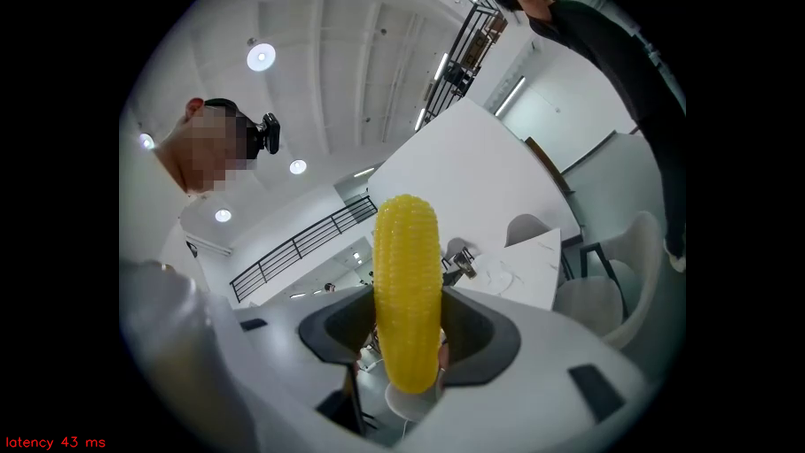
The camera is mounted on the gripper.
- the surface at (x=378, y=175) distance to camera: 3.43 m
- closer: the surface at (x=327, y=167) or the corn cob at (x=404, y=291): The corn cob at (x=404, y=291)
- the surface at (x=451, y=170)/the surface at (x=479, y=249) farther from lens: The surface at (x=479, y=249)
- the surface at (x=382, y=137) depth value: 5.95 m
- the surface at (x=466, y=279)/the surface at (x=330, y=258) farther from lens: The surface at (x=330, y=258)
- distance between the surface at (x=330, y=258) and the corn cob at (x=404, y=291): 4.51 m
